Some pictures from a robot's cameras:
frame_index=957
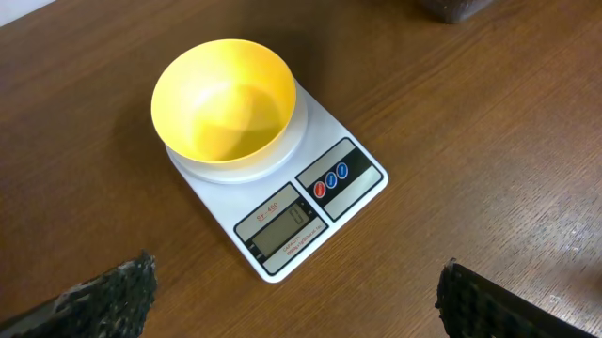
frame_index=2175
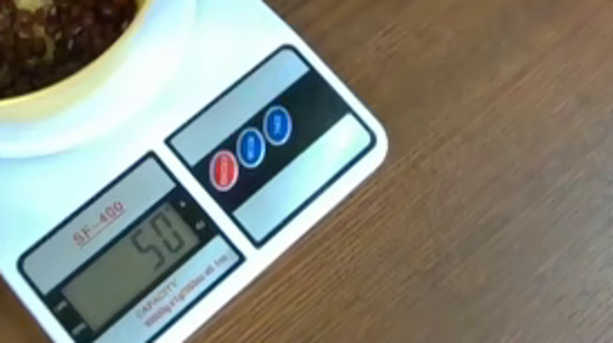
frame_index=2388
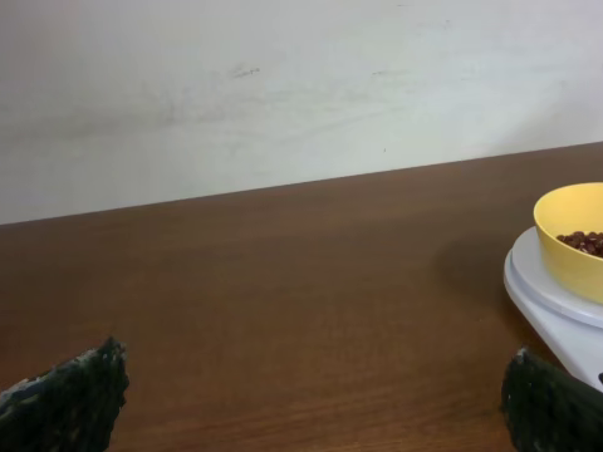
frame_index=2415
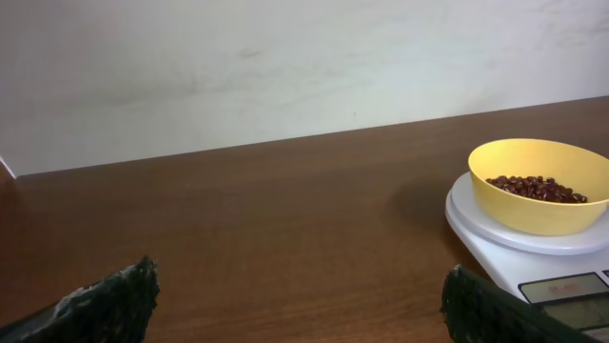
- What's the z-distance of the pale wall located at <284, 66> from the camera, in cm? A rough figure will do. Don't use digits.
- Fifty-six centimetres.
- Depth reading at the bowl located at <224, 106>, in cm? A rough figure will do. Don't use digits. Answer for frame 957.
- Thirty centimetres.
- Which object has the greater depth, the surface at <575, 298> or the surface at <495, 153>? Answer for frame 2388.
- The surface at <495, 153>.
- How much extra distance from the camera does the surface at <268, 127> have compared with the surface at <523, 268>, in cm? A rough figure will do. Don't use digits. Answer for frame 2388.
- Twenty-six centimetres.
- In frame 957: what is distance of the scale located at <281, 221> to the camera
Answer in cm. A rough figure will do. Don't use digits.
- Twenty-eight centimetres.
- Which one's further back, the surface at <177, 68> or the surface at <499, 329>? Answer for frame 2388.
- The surface at <177, 68>.
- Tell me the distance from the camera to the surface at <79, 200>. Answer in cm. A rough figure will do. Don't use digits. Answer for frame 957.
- Thirty-one centimetres.
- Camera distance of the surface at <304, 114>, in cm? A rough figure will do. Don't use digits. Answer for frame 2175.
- Thirty centimetres.
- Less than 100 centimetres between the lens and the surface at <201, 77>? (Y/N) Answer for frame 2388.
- Y.
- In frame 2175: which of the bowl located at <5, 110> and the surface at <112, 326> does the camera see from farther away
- The surface at <112, 326>.
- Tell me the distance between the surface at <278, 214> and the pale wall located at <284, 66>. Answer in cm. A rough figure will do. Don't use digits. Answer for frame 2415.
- Twenty-nine centimetres.
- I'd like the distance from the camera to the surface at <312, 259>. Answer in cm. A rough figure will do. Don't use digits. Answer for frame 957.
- Twenty-eight centimetres.
